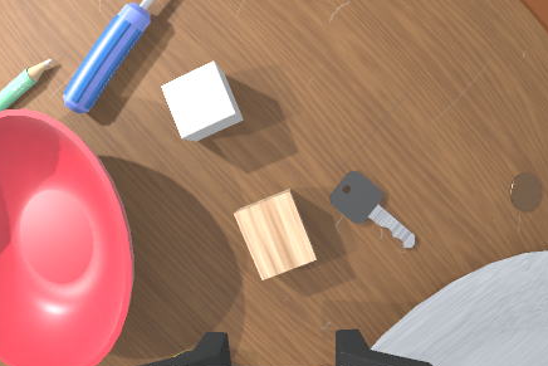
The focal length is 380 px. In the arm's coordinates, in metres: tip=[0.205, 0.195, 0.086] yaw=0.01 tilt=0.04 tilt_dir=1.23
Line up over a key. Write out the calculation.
Key: at (367, 205)
Spot straight below the gripper: (284, 312)
Gap right in the picture ≈ 0.044 m
Gap up in the picture ≈ 0.056 m
Picture right, in the arm's axes = (cos(yaw), sin(yaw)) = (cos(0.01), sin(0.01)) = (1.000, 0.010)
Picture up, in the arm's axes = (-sin(yaw), cos(yaw)) = (-0.010, 1.000)
Move = gap right · picture right + gap up · picture up = 0.044 · (1.000, 0.010) + 0.056 · (-0.010, 1.000) = (0.043, 0.056) m
Goal = tip + move = (0.205, 0.195) + (0.043, 0.056) = (0.248, 0.251) m
Distance to move = √(0.043² + 0.056²) = 0.071 m
Lined up to begin with (within 0.02 m)? 0.071 ≥ 0.02, so no
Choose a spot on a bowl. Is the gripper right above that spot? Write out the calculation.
Bowl: at (34, 244)
Spot straight below the gripper: (284, 312)
Gap right in the picture ≈ -0.146 m
Gap up in the picture ≈ 0.041 m
Picture right, in the arm's axes = (cos(yaw), sin(yaw)) = (cos(0.01), sin(0.01)) = (1.000, 0.010)
Picture up, in the arm's axes = (-sin(yaw), cos(yaw)) = (-0.010, 1.000)
Move = gap right · picture right + gap up · picture up = -0.146 · (1.000, 0.010) + 0.041 · (-0.010, 1.000) = (-0.146, 0.040) m
Goal = tip + move = (0.205, 0.195) + (-0.146, 0.040) = (0.059, 0.235) m
Distance to move = √((-0.146)² + 0.040²) = 0.151 m
Lined up (within 0.02 m)? 0.151 ≥ 0.02, so no
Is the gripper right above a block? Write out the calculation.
Block: at (275, 234)
Spot straight below the gripper: (284, 312)
Gap right in the picture ≈ -0.002 m
Gap up in the picture ≈ 0.046 m
Picture right, in the arm's axes = (cos(yaw), sin(yaw)) = (cos(0.01), sin(0.01)) = (1.000, 0.010)
Picture up, in the arm's axes = (-sin(yaw), cos(yaw)) = (-0.010, 1.000)
Move = gap right · picture right + gap up · picture up = -0.002 · (1.000, 0.010) + 0.046 · (-0.010, 1.000) = (-0.002, 0.046) m
Goal = tip + move = (0.205, 0.195) + (-0.002, 0.046) = (0.203, 0.241) m
Distance to move = √((-0.002)² + 0.046²) = 0.046 m
Lined up (within 0.02 m)? 0.046 ≥ 0.02, so no
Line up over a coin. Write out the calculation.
Coin: at (524, 191)
Spot straight below the gripper: (284, 312)
Gap right in the picture ≈ 0.136 m
Gap up in the picture ≈ 0.062 m
Picture right, in the arm's axes = (cos(yaw), sin(yaw)) = (cos(0.01), sin(0.01)) = (1.000, 0.010)
Picture up, in the arm's axes = (-sin(yaw), cos(yaw)) = (-0.010, 1.000)
Move = gap right · picture right + gap up · picture up = 0.136 · (1.000, 0.010) + 0.062 · (-0.010, 1.000) = (0.135, 0.063) m
Goal = tip + move = (0.205, 0.195) + (0.135, 0.063) = (0.340, 0.258) m
Distance to move = √(0.135² + 0.063²) = 0.149 m
Lined up to begin with (within 0.02 m)? 0.149 ≥ 0.02, so no
